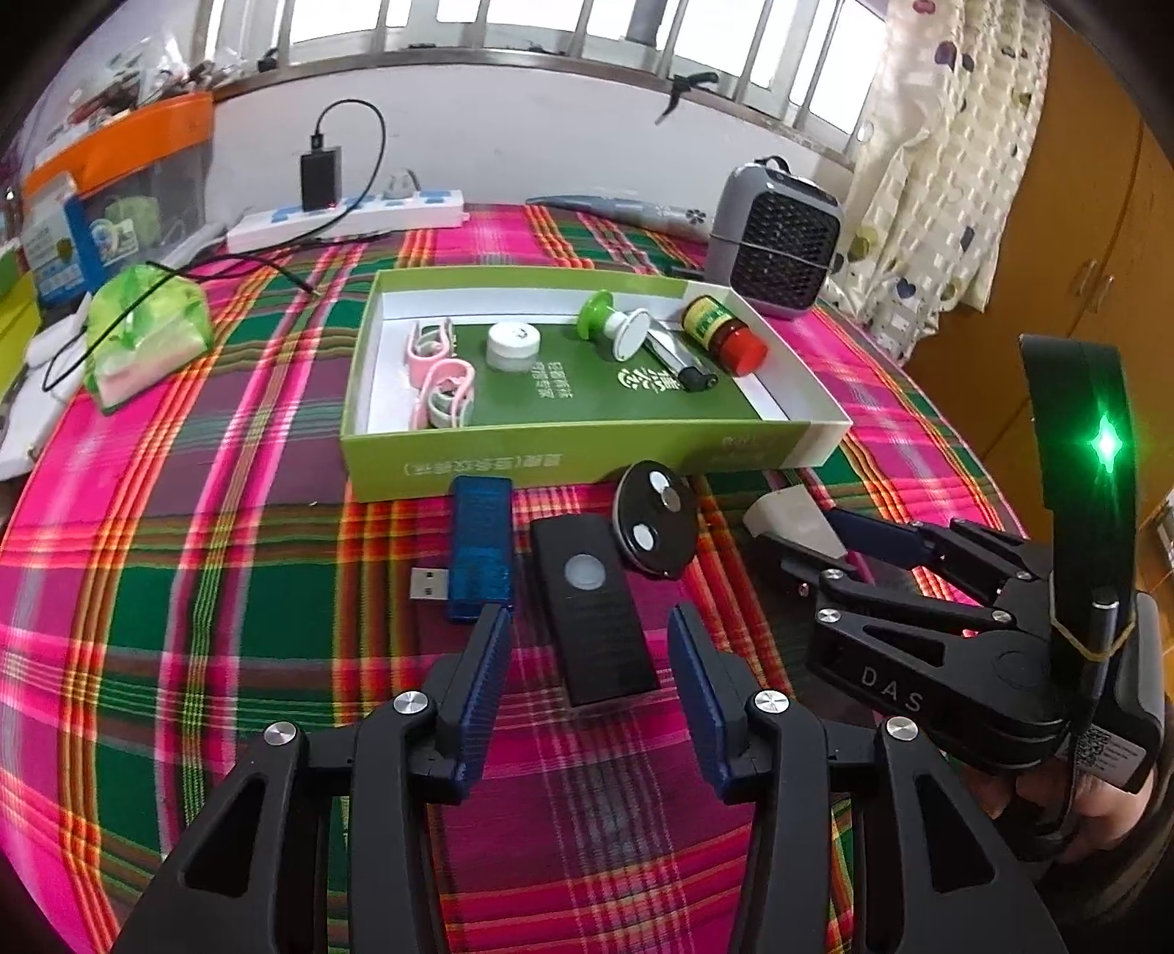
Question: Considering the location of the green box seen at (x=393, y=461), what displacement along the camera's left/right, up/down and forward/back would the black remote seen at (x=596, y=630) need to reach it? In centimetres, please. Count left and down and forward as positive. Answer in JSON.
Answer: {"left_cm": 7.1, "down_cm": -5.2, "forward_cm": 2.1}

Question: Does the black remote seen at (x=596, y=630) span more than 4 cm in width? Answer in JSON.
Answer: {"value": false}

